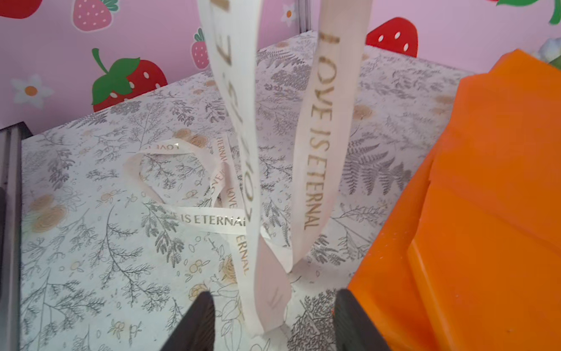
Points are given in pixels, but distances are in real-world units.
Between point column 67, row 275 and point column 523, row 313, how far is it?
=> 39.1 cm
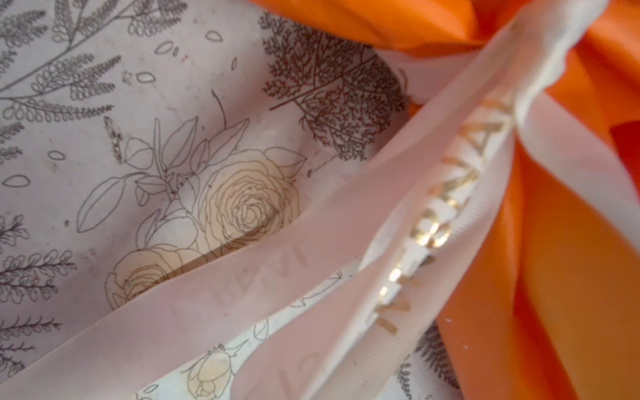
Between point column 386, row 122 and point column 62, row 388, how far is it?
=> 14.3 cm
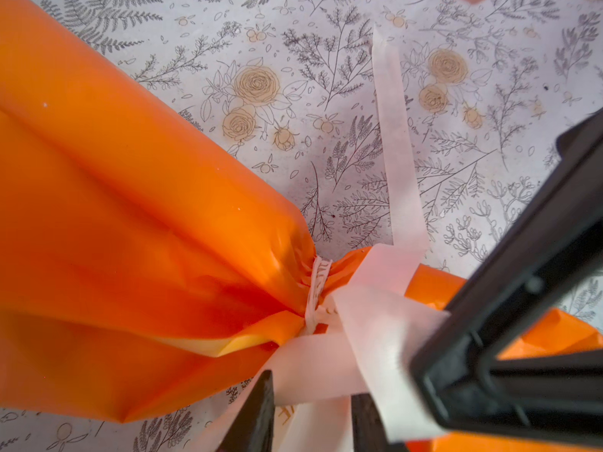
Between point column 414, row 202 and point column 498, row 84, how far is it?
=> 15.0 cm
